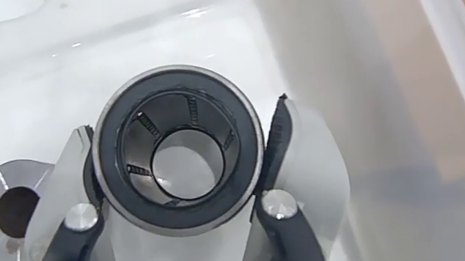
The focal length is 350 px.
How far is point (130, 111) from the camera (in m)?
0.105
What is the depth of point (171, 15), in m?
0.185
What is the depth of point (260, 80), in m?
0.179
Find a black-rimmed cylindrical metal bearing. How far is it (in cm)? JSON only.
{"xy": [189, 162], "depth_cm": 17.2}
